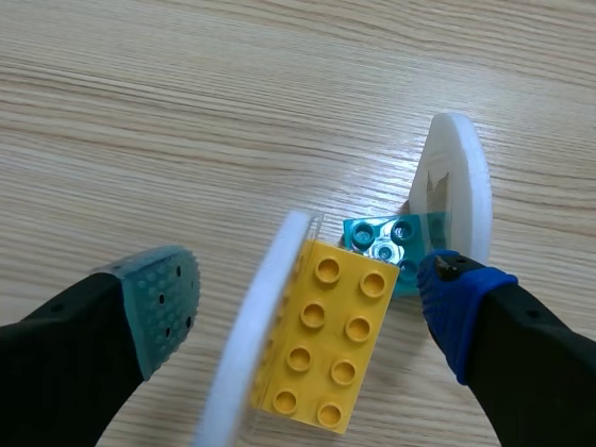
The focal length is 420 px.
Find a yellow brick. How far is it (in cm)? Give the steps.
Position in the image: (342, 290)
Edge pixels: (296, 419), (352, 254)
Apparent size = √((352 − 296)² + (419 − 254)²) = 174 px
Real size ≈ 5.9 cm
Depth = focal length × real size ÷ apparent size = 420 × 5.9 ÷ 174 = 14.2 cm
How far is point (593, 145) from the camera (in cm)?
22.9
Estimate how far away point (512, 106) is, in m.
0.231
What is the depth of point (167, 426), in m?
0.176
